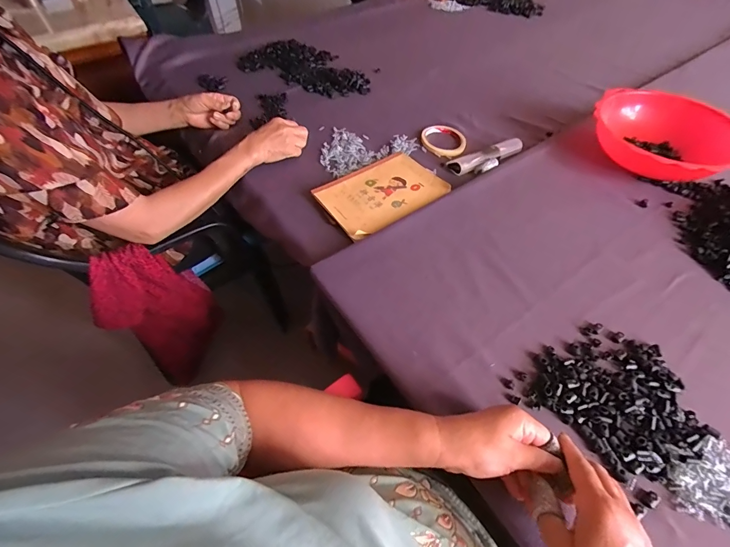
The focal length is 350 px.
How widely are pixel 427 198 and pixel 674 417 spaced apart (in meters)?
0.443

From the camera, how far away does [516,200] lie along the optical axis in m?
0.613

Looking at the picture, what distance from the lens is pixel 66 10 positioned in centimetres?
143.3

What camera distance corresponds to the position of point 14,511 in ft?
0.460

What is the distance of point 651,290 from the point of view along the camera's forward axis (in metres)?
0.506

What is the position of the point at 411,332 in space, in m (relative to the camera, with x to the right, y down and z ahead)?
(0.061, 0.078, 0.465)

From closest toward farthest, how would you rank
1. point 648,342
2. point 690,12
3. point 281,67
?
point 648,342
point 281,67
point 690,12

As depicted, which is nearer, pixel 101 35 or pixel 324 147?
pixel 324 147

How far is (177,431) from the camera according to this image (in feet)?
0.781

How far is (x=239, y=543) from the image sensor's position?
0.189 meters

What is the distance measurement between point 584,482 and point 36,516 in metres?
0.357

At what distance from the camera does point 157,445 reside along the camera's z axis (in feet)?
0.709

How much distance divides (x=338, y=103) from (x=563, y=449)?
814 millimetres

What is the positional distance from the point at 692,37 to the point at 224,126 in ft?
4.534

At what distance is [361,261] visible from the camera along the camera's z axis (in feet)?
1.717

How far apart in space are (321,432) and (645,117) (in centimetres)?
83.1

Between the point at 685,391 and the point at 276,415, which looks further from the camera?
the point at 685,391

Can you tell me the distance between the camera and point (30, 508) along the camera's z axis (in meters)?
0.143

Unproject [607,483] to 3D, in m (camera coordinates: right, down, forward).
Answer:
(0.209, 0.181, 0.303)

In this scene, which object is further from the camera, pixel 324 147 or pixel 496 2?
pixel 496 2

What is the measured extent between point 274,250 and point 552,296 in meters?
0.617

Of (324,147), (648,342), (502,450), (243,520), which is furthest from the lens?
(324,147)

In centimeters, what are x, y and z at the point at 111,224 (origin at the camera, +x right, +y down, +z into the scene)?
(-36.8, -7.0, 51.1)
